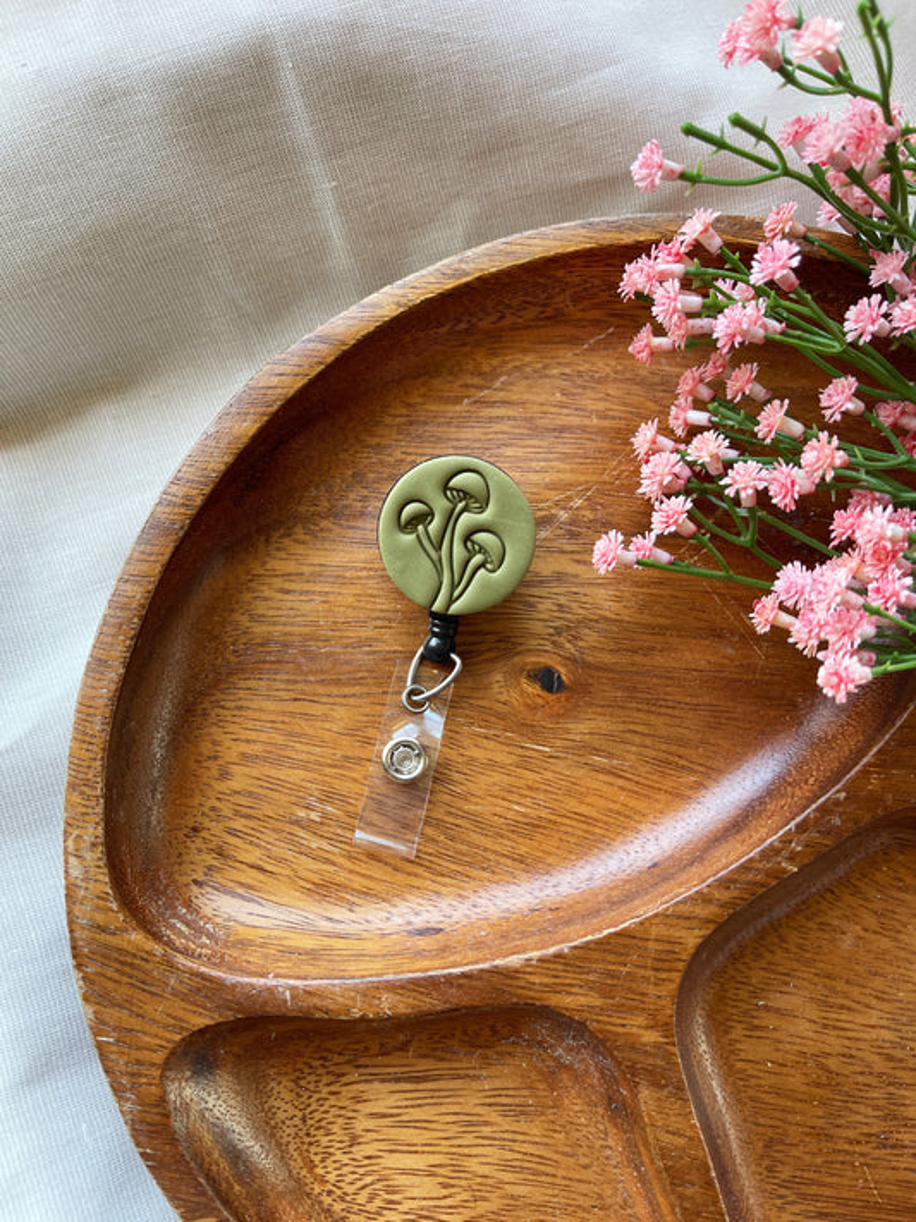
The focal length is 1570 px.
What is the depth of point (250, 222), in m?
0.401
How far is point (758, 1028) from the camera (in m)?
0.351
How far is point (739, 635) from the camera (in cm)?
35.7
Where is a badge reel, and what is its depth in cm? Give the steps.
Pixel: (451, 580)
Endpoints: (385, 851), (475, 459)
Span in the image = sqrt((475 - 385)**2 + (851 - 459)**2) = 402 px
True span ~ 8.9 cm
Depth = focal length * true span / span in the image = 1570 * 8.9 / 402 = 34.8 cm
